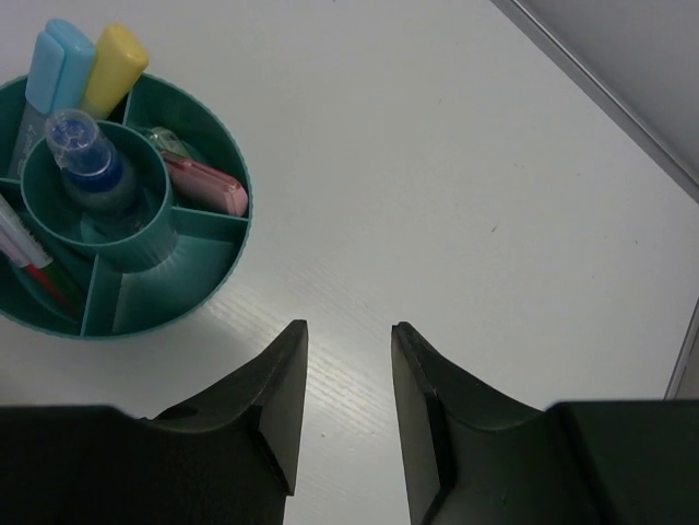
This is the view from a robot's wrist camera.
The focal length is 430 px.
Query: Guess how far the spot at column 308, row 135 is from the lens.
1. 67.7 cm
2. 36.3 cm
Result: 2
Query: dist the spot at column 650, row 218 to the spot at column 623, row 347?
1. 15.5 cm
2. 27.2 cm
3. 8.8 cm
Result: 1
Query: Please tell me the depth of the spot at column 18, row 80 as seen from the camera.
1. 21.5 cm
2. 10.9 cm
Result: 1
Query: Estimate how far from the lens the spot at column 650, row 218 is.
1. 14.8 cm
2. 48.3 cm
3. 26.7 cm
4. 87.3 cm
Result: 2
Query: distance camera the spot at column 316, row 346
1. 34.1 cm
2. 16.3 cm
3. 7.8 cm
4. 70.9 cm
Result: 1
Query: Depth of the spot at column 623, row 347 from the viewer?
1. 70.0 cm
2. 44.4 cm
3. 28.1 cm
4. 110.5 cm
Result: 2
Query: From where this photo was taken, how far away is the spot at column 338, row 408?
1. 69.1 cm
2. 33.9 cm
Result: 2
